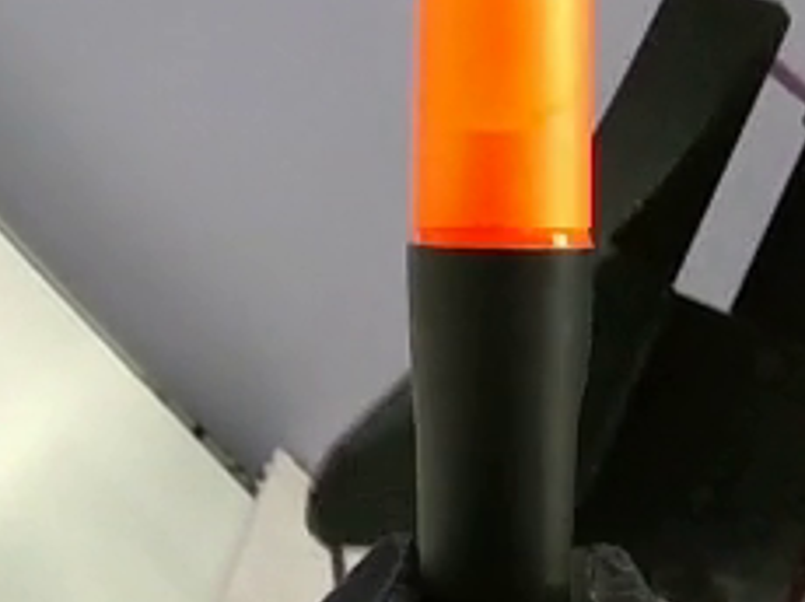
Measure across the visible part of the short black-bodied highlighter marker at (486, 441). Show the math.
Actual size ≈ 1.4 cm
Opposite edges: (418, 441), (576, 443)
Apparent size = √((576 - 418)² + (443 - 441)²) = 158 px
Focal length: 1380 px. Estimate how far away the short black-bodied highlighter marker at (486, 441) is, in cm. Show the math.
Distance = focal length · actual size / apparent size = 1380 · 1.4 / 158 = 12.2 cm
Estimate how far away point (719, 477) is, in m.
0.230
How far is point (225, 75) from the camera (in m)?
0.730
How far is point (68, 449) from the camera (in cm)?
62.8
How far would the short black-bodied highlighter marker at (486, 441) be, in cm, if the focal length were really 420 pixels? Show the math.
Distance = focal length · actual size / apparent size = 420 · 1.4 / 158 = 3.7 cm
